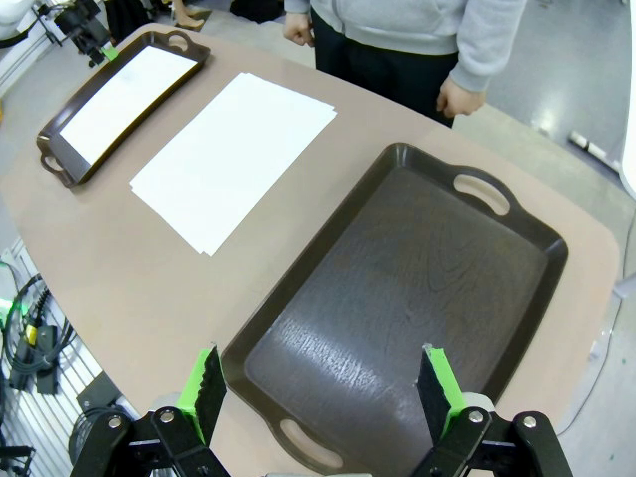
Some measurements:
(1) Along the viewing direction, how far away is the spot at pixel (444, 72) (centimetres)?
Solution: about 63.6 cm
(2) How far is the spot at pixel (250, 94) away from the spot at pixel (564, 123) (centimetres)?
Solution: about 181.7 cm
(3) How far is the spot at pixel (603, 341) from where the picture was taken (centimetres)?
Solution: about 114.2 cm
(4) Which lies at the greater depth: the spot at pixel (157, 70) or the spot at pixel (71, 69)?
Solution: the spot at pixel (71, 69)
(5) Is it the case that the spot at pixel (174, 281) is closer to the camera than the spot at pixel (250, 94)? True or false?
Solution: true
